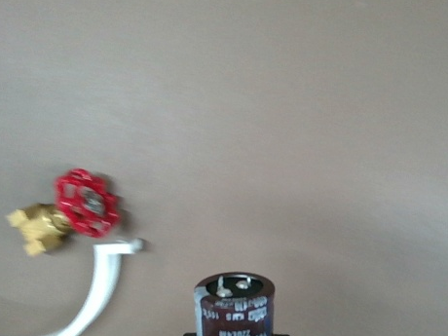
**Question:** In which direction, rightward or leftward from the camera, would a sideways sweep of the electrolytic capacitor bring it into contact with the red handwheel?
**Answer:** Leftward.

**Question:** If the electrolytic capacitor and the red handwheel swapped places, which way would the electrolytic capacitor have to move across the image, right or left?
**Answer:** Left.

**Question:** After applying np.flipud to the image, which would appear higher, the electrolytic capacitor or the red handwheel?
**Answer:** The electrolytic capacitor.

**Question:** In top-left-origin pixel coordinates, is the y of the red handwheel minus the y of the electrolytic capacitor positive or negative?
**Answer:** Negative.

